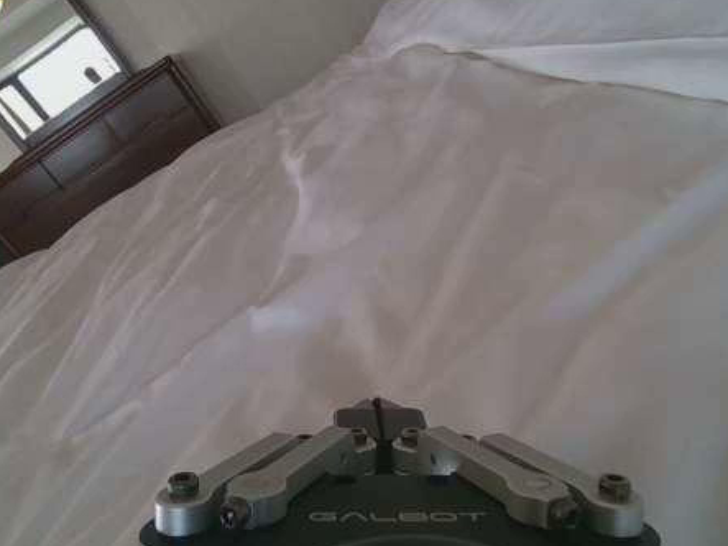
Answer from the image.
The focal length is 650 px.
The surface at (166, 142) has a depth from the camera of 2.90 meters.
The surface at (36, 63) has a depth from the camera of 3.09 meters.
The surface at (367, 20) has a depth from the camera of 3.35 meters.
The surface at (625, 295) has a depth from the camera of 0.25 meters.
The surface at (502, 96) has a depth from the camera of 0.53 meters.
The surface at (51, 155) has a depth from the camera of 2.82 meters.
